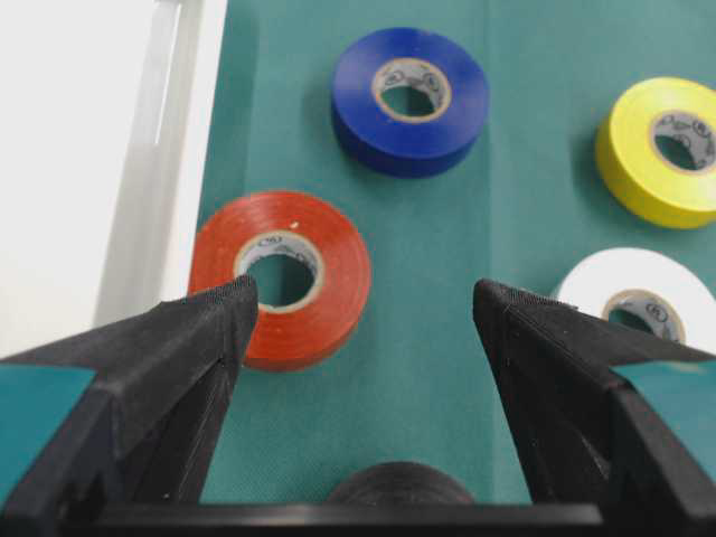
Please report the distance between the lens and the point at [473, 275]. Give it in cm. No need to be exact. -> 32cm
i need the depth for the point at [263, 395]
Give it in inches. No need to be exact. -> 11in
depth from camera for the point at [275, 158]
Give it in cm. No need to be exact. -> 33cm
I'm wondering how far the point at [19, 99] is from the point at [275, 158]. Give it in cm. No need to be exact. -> 12cm
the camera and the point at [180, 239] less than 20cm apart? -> no
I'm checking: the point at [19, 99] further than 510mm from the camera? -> no
